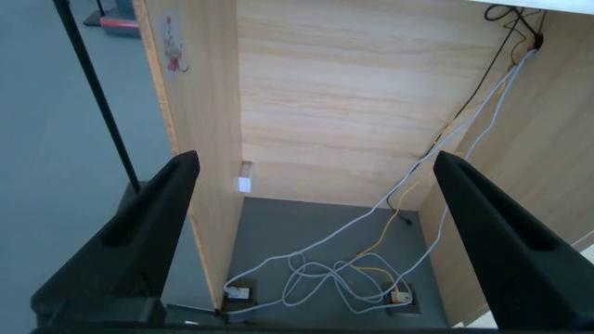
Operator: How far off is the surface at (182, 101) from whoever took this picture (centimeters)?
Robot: 44.2 cm
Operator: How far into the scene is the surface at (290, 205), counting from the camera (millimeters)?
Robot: 1225 mm
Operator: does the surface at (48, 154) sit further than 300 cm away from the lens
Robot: no
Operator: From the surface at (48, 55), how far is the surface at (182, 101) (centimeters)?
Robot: 170.6 cm
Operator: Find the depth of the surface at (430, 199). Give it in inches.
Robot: 46.3 in
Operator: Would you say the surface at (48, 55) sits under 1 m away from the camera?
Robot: no
